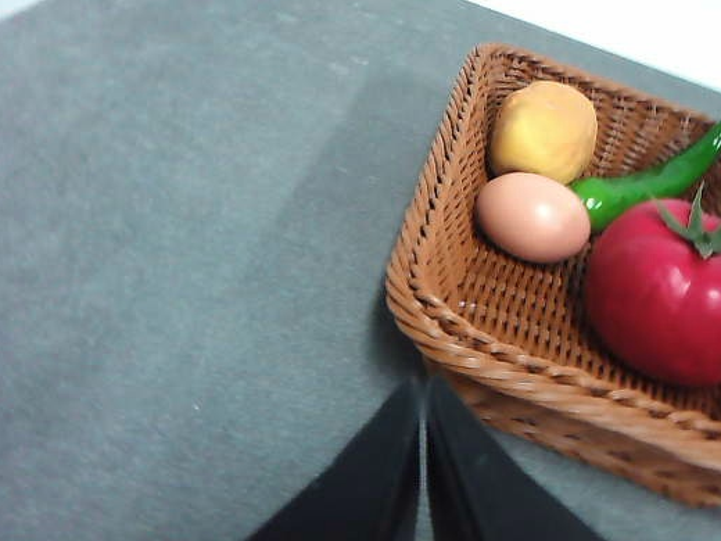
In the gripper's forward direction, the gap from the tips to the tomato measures 12.3 cm.
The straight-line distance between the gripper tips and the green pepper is 26.1 cm.
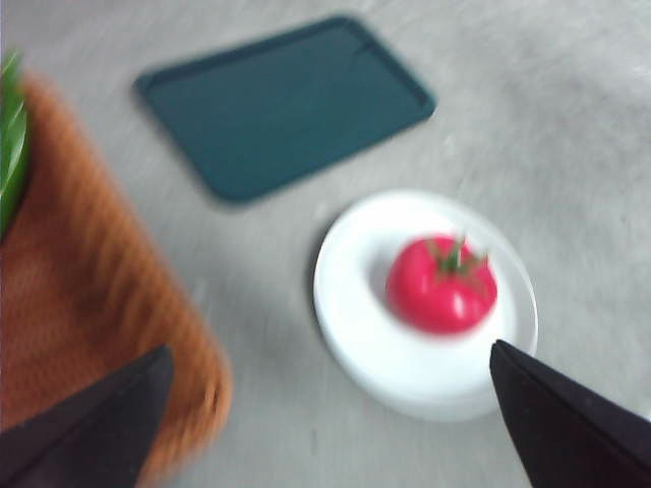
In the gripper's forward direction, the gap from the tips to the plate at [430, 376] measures 18.9 cm.
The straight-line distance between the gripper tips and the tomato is 20.7 cm.
